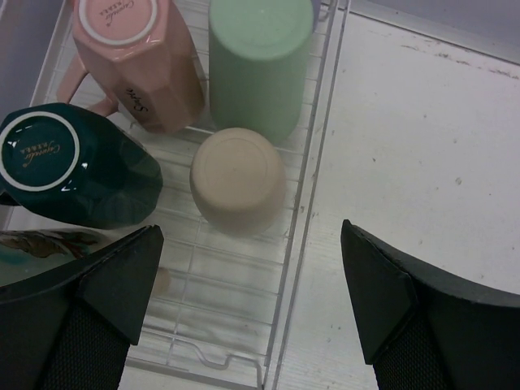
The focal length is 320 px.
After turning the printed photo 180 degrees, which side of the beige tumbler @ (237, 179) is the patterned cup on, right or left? right
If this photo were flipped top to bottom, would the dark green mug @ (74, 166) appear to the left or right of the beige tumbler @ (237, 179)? left
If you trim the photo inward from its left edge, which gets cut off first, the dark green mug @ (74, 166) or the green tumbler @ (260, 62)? the dark green mug
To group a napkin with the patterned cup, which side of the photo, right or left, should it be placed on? left
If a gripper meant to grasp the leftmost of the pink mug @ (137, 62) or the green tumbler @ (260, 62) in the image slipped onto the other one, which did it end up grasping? the green tumbler
